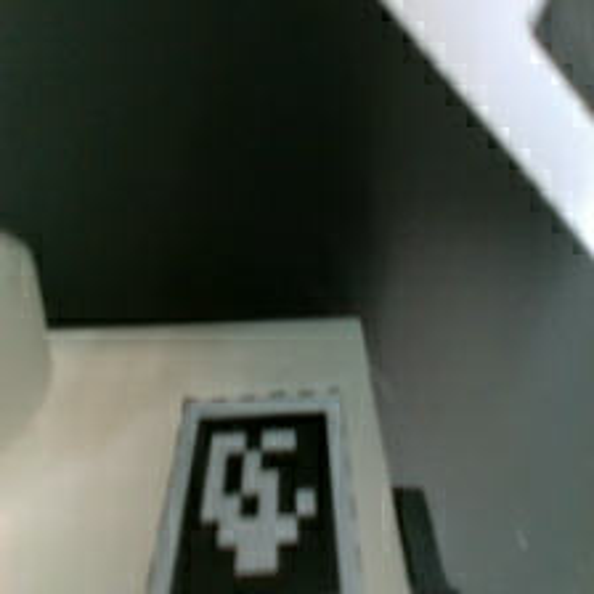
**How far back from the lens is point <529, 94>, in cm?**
8.5

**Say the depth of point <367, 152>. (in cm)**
9.4

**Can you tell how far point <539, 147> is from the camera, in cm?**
8.8

